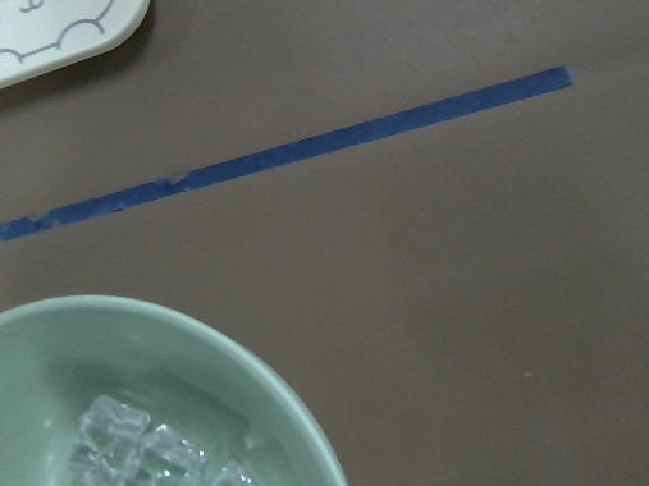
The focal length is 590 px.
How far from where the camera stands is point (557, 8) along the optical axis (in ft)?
0.89

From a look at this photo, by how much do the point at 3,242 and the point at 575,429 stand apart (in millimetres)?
297

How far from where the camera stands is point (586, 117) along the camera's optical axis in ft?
0.87

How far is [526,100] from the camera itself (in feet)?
0.89

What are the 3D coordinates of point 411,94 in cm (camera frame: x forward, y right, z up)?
(28.0, 4.1, 7.0)

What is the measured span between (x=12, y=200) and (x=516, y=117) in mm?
262

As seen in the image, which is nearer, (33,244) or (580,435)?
(580,435)

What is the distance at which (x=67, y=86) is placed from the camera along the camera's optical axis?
313 mm

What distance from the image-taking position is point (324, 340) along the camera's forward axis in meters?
0.28

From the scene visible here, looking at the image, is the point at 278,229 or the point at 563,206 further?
the point at 278,229

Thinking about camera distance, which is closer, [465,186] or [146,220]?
[465,186]

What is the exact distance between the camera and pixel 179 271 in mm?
294

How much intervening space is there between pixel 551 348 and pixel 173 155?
201 mm

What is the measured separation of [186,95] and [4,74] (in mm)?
100

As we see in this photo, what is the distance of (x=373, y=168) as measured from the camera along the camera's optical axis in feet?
0.92

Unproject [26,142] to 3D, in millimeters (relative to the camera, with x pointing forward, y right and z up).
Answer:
(315, -162, 55)

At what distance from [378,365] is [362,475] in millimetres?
50

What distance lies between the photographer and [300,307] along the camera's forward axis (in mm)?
283

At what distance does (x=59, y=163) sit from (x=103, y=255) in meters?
0.06

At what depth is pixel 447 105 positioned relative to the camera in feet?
0.91

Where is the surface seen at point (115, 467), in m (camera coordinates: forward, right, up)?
(0.201, -0.071, -0.077)
